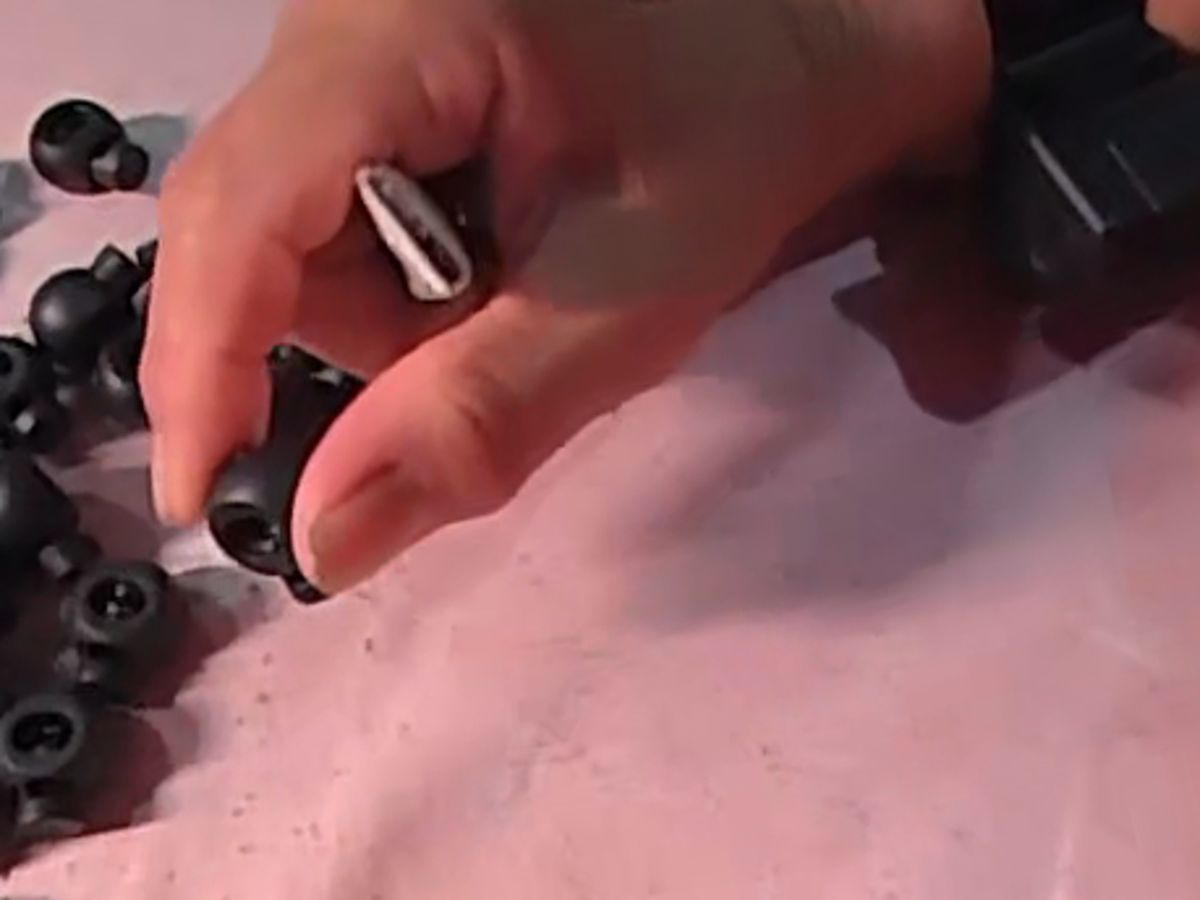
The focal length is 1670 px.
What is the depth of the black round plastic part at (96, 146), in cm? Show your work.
Opposite edges: (29, 155), (149, 155)
Actual span ≈ 2.3 cm
Apparent span = 149 - 29 = 120 px
Depth = focal length × actual span / apparent span = 1670 × 2.3 / 120 = 32.0 cm
